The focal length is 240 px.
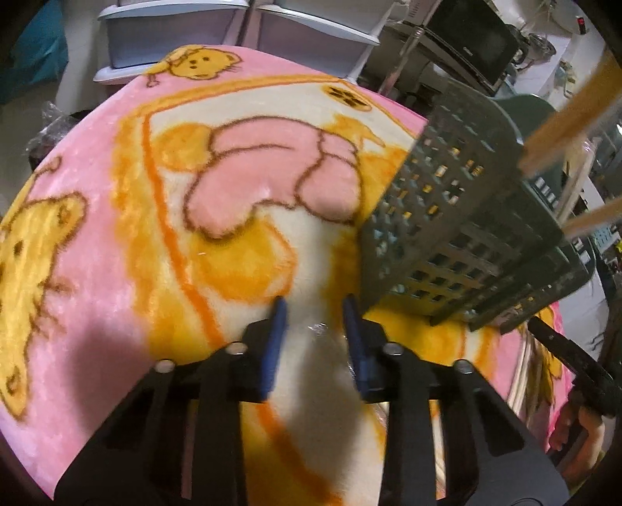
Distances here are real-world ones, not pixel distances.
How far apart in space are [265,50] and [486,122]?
0.59 metres

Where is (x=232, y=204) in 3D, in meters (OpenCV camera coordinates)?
(-0.050, -0.028, 0.146)

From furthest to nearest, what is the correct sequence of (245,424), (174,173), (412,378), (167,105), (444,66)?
(444,66)
(167,105)
(174,173)
(245,424)
(412,378)

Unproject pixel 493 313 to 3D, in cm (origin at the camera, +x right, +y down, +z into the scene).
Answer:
(13.8, 4.9, 13.8)

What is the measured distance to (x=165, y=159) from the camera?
5.80 inches

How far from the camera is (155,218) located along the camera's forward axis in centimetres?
12.1

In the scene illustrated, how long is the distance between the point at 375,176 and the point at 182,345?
20.9 centimetres

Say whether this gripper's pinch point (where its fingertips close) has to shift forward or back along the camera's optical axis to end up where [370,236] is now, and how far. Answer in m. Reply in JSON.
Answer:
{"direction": "forward", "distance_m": 0.020}

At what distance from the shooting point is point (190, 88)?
8.56 inches

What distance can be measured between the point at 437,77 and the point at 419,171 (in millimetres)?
1421

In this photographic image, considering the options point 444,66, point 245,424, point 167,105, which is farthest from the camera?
point 444,66

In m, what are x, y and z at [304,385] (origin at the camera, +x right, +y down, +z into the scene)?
(-0.003, 0.066, 0.102)

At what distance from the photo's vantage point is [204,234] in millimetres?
127

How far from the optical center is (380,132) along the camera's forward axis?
0.30 m

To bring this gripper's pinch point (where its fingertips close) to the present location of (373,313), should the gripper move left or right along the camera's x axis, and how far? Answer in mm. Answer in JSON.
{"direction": "right", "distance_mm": 38}

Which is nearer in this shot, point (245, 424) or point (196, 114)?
point (245, 424)

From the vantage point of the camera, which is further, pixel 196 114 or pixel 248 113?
pixel 248 113

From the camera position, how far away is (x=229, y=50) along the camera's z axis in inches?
12.66

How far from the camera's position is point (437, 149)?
0.10m

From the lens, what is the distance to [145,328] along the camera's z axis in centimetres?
8.9

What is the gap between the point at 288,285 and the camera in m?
0.13

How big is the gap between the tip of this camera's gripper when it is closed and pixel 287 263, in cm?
3.0

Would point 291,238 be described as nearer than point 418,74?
Yes

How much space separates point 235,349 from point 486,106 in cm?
13.3

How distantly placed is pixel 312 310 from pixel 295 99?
0.891 feet

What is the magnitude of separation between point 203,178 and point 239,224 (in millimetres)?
47

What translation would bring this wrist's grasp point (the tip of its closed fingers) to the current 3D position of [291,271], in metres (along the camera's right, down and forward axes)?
(-0.010, -0.022, 0.003)
